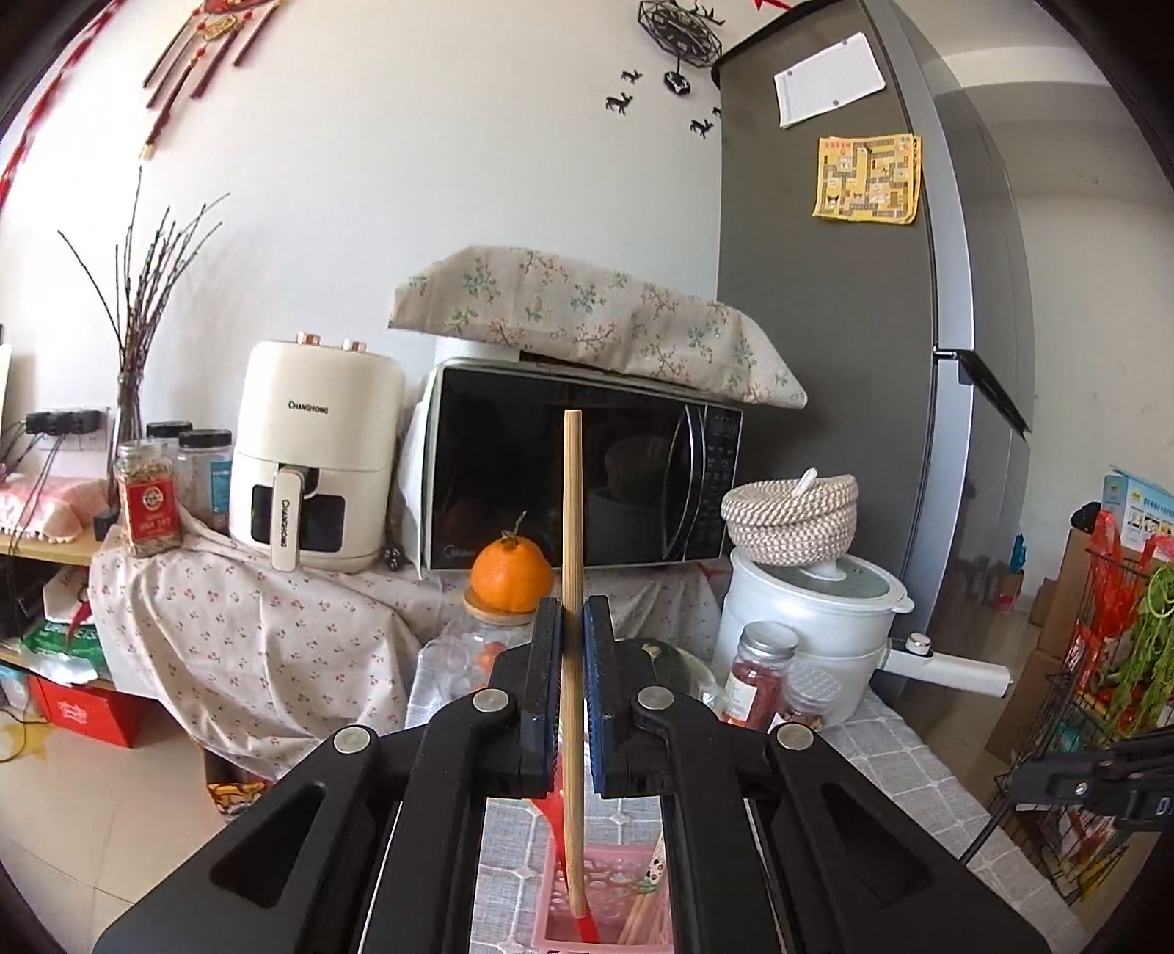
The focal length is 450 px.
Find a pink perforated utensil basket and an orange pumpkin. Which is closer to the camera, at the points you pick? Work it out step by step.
Pink perforated utensil basket: pixel (613, 866), depth ≈ 19.5 cm
Orange pumpkin: pixel (511, 574), depth ≈ 40.5 cm
Comparison: 19.5 < 40.5
Closer: pink perforated utensil basket
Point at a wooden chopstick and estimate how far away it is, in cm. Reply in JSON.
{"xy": [577, 746], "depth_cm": 11.2}
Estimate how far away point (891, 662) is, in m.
0.42
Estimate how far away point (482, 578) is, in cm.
41.3
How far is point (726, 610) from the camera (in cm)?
51.9
